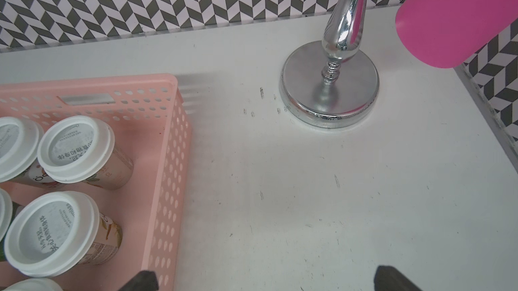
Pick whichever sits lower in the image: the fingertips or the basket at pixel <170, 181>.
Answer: the fingertips
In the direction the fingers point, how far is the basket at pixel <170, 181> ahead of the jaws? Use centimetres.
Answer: 13.5
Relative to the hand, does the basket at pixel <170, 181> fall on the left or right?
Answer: left
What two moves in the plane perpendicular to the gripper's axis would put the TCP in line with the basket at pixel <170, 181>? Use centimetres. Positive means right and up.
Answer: (-8.7, -5.0)
